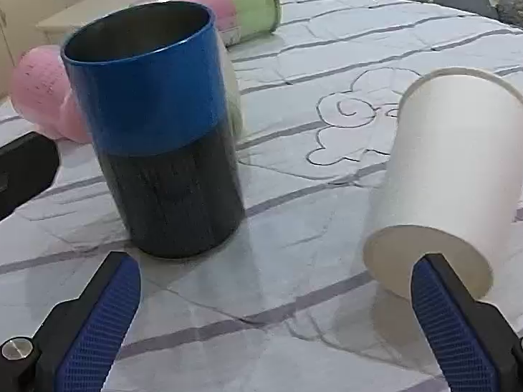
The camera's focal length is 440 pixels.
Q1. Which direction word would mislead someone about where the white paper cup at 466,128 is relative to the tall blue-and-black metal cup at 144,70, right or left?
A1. Left

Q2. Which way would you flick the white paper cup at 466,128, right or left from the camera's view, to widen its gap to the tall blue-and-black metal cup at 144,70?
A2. Right

